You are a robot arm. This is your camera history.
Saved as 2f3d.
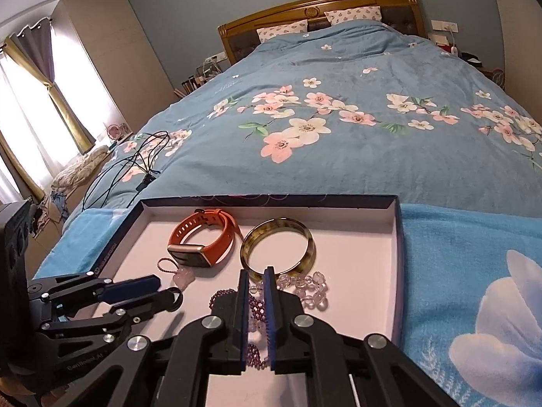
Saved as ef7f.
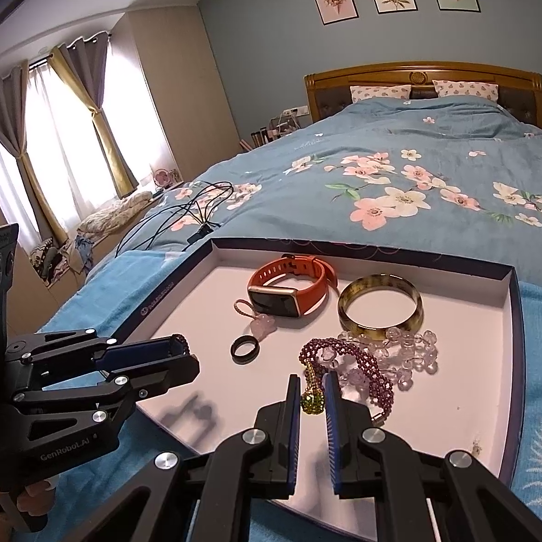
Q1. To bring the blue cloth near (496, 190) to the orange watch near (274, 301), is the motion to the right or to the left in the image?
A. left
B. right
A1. A

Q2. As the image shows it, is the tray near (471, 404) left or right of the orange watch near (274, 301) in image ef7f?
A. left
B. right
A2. B

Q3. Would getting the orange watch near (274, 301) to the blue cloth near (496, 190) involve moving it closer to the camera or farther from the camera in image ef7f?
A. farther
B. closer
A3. A

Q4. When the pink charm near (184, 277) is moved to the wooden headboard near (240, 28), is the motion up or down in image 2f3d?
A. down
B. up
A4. B

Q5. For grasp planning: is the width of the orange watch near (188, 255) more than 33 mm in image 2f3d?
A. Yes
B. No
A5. A

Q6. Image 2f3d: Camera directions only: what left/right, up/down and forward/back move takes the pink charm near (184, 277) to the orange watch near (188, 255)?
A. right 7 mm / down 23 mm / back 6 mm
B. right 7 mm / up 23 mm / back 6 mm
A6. B

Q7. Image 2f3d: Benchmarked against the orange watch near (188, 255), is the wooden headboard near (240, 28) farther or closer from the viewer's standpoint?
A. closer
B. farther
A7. B

